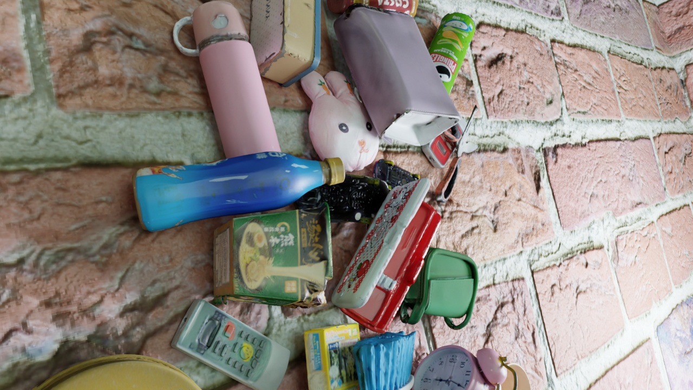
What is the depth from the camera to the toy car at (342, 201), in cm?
67.9
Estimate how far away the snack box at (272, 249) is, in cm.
55.3
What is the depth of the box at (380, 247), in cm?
65.9
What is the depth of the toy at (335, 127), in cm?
70.8
